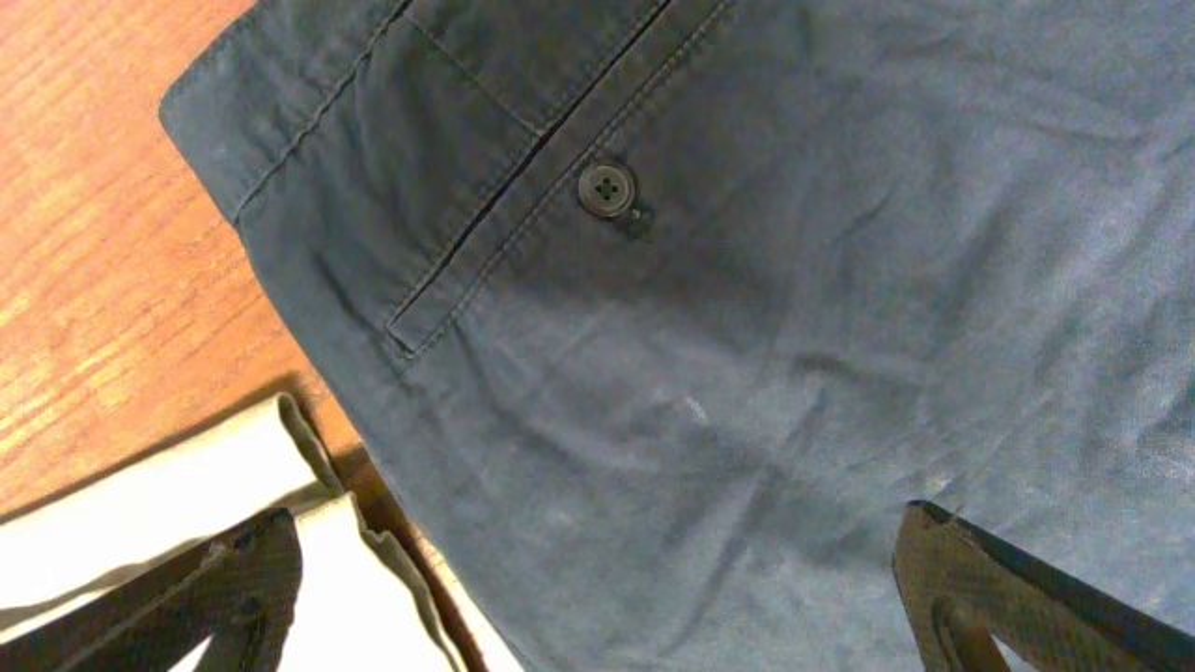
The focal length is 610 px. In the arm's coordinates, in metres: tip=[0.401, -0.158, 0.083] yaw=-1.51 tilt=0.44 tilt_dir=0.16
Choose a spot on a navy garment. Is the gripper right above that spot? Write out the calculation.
Navy garment: pixel (661, 413)
Where the gripper would land: (605, 462)
Gap right in the picture ≈ 0.015 m
Gap up in the picture ≈ 0.014 m
Picture right, in the arm's axes = (cos(yaw), sin(yaw)) = (cos(-1.51), sin(-1.51)) = (0.061, -0.998)
Picture up, in the arm's axes = (-sin(yaw), cos(yaw)) = (0.998, 0.061)
Move = gap right · picture right + gap up · picture up = 0.015 · (0.061, -0.998) + 0.014 · (0.998, 0.061) = (0.015, -0.014) m
Target = tip + move = (0.401, -0.158) + (0.015, -0.014) = (0.416, -0.172) m
Length of the move = √(0.015² + (-0.014)²) = 0.021 m
Lined up (within 0.02 m)? 0.021 ≥ 0.02, so no
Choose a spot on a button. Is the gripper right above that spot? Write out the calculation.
Button: pixel (607, 183)
Where the gripper would land: (605, 462)
Gap right in the picture ≈ 0.001 m
Gap up in the picture ≈ 0.076 m
Picture right, in the arm's axes = (cos(yaw), sin(yaw)) = (cos(-1.51), sin(-1.51)) = (0.061, -0.998)
Picture up, in the arm's axes = (-sin(yaw), cos(yaw)) = (0.998, 0.061)
Move = gap right · picture right + gap up · picture up = 0.001 · (0.061, -0.998) + 0.076 · (0.998, 0.061) = (0.076, 0.004) m
Target = tip + move = (0.401, -0.158) + (0.076, 0.004) = (0.477, -0.154) m
Length of the move = √(0.076² + 0.004²) = 0.076 m
Lined up (within 0.02 m)? 0.076 ≥ 0.02, so no
